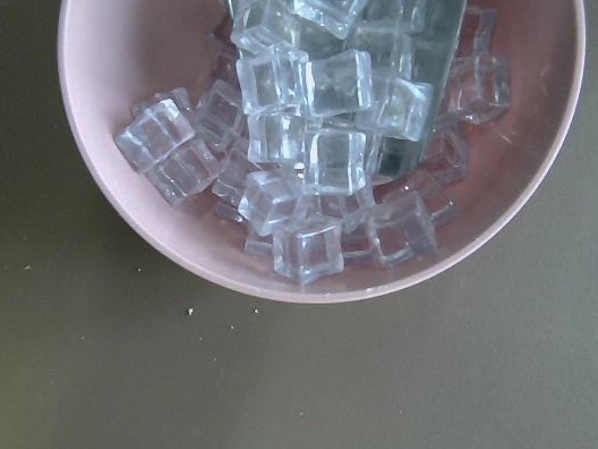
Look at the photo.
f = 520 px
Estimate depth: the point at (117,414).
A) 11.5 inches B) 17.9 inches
A)
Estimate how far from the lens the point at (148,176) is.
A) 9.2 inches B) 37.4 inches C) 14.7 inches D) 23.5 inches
A)
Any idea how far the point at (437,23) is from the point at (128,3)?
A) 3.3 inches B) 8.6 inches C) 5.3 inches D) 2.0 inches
C)
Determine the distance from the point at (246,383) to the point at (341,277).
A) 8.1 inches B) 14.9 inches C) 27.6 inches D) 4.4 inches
D)
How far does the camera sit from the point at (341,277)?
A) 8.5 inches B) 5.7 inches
A)
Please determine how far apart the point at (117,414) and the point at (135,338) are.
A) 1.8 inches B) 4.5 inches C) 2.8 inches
A)
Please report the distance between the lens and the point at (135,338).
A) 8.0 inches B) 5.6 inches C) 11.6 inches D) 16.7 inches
C)
